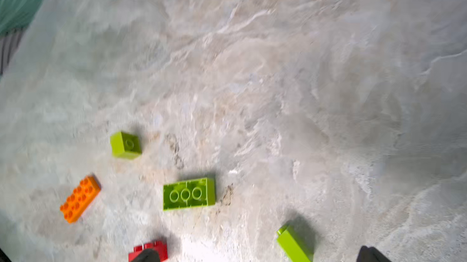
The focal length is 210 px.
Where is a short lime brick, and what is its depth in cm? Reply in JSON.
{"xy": [125, 142], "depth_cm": 30.7}
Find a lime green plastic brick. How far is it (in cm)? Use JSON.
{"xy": [190, 193], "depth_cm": 26.7}
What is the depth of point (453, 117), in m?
0.224
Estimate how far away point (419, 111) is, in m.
0.233
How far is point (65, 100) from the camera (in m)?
0.388
